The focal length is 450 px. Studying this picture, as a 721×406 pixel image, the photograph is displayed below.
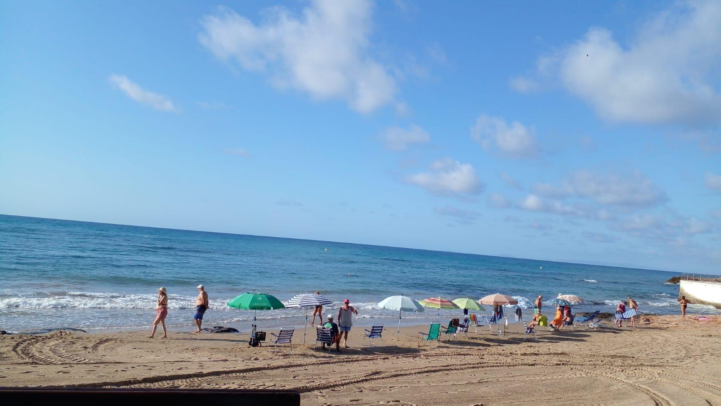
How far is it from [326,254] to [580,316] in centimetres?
5708

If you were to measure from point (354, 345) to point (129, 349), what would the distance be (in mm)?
5828

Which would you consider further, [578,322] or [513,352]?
[578,322]

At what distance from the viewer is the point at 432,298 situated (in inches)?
579

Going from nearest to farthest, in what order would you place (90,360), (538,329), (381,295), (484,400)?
1. (484,400)
2. (90,360)
3. (538,329)
4. (381,295)

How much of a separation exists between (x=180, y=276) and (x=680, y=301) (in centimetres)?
3335

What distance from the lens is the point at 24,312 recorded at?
1478 centimetres

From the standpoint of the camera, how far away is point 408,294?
31.4 metres

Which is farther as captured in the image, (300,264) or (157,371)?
(300,264)

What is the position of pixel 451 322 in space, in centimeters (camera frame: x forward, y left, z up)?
(1424, -288, -378)

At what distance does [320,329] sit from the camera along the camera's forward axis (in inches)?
460

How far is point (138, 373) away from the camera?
8.38 m

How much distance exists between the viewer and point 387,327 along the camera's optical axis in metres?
16.7

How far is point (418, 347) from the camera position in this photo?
43.2 feet

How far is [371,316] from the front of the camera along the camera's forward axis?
19.1m

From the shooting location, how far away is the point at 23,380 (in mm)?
7508

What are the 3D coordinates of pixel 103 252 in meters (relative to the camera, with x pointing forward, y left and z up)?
(39.69, 22.67, -4.36)

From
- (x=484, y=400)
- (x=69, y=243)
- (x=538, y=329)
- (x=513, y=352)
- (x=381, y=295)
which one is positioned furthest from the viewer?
(x=69, y=243)

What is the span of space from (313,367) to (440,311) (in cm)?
1363

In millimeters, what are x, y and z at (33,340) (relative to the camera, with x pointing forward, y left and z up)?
(10633, 7747, -3258)

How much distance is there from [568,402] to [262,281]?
2560cm

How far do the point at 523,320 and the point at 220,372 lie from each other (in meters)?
13.9

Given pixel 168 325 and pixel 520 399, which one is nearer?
pixel 520 399
